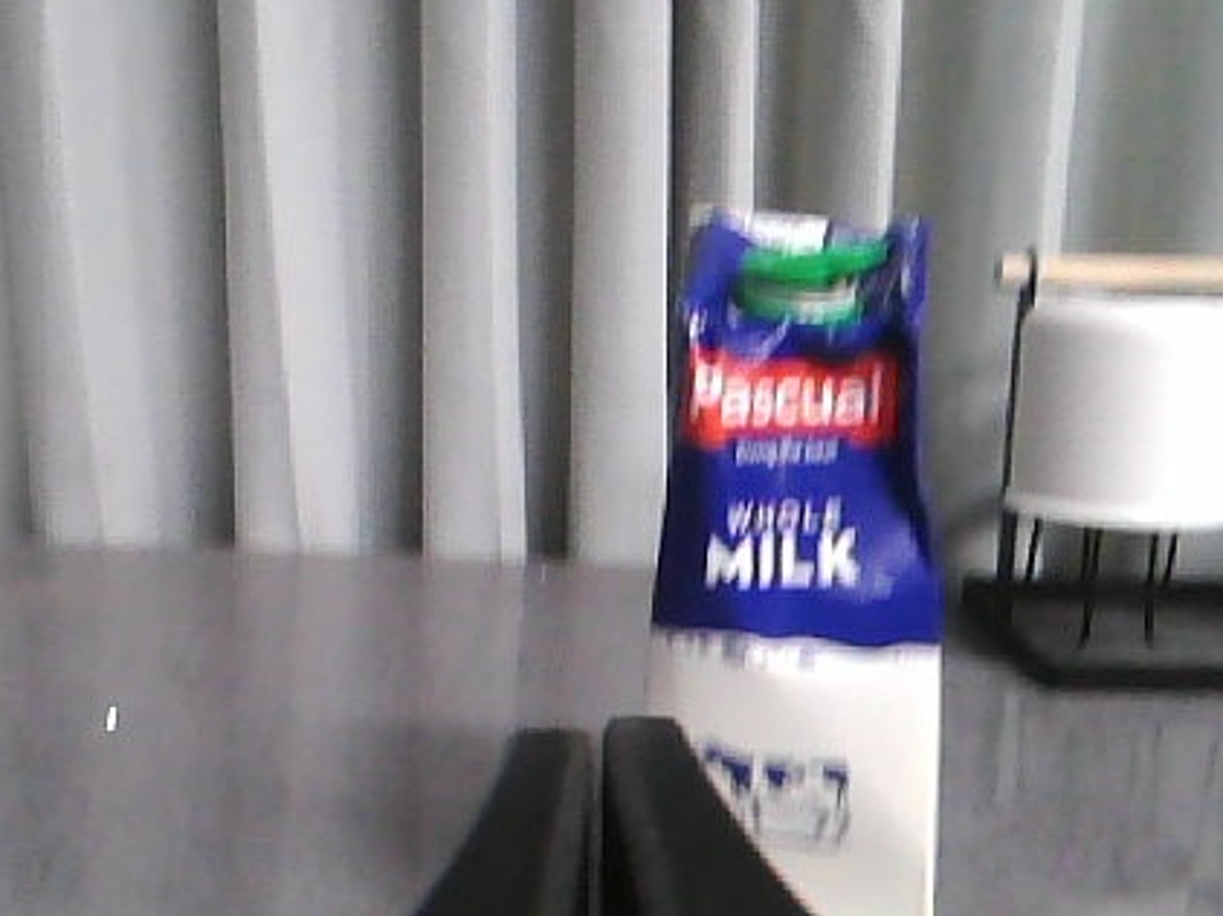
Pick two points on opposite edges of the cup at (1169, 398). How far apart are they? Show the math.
True span ≈ 9.4 cm
Edge pixels: (1169, 297), (1169, 529)
Apparent span = 529 - 297 = 232 px
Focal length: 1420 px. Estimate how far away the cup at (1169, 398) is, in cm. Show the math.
Depth = focal length · true span / apparent span = 1420 · 9.4 / 232 = 57.5 cm
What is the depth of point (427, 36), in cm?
74.4
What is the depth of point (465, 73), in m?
0.743
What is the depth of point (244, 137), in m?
0.755
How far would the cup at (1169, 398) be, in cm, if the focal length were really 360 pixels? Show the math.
Depth = focal length · true span / apparent span = 360 · 9.4 / 232 = 14.6 cm
